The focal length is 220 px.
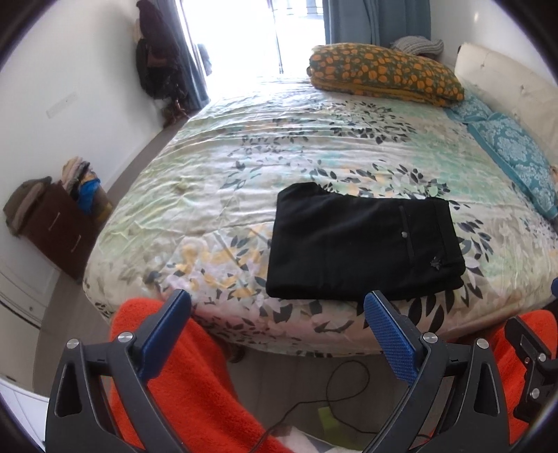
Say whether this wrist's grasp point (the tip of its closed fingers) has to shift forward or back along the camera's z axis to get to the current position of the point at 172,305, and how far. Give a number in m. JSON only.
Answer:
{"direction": "back", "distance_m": 0.037}

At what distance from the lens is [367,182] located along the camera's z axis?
0.497 m

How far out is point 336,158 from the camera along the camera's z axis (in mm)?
575

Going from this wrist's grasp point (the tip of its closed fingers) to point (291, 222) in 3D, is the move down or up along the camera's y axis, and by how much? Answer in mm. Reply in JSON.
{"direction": "up", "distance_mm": 49}

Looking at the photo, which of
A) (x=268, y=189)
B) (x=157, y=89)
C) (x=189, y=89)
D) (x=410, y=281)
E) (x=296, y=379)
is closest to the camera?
(x=410, y=281)

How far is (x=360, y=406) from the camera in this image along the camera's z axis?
50.2cm

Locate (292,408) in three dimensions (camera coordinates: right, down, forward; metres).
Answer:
(0.054, 0.594, 0.536)

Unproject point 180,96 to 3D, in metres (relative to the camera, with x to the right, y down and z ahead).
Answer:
(-1.140, -1.599, 2.021)

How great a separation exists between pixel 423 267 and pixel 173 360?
0.376m

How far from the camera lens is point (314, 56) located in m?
0.826

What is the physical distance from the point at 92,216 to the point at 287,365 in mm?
1633

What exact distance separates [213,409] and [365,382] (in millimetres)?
610

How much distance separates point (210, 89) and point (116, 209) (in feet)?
9.489

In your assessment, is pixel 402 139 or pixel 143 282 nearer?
pixel 143 282

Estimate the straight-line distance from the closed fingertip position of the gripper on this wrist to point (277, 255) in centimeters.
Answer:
20.3

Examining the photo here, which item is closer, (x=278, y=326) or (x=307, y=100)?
(x=278, y=326)

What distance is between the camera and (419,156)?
57.3cm

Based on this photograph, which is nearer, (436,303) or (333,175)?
(436,303)

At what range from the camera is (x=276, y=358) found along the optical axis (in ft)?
2.171

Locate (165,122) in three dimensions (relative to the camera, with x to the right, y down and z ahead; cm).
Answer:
(-144.6, -141.6, 229.0)

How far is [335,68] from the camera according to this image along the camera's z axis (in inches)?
33.46

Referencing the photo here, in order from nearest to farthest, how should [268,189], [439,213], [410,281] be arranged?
[410,281], [439,213], [268,189]

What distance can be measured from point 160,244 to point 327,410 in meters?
0.692

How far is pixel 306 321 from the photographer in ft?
1.018

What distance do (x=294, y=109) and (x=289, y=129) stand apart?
0.746 ft

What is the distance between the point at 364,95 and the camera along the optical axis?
0.968 meters

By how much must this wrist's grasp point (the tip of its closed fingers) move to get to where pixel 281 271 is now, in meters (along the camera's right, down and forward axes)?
(0.008, 0.025, 0.179)
